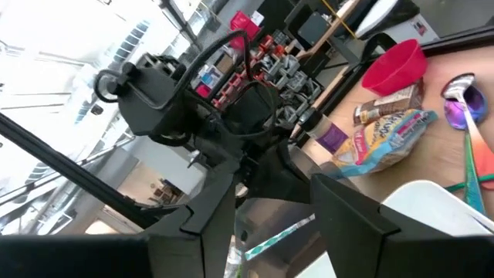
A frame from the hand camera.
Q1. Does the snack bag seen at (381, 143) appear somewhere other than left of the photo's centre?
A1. yes

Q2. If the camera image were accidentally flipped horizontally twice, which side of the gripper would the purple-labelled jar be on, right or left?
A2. right

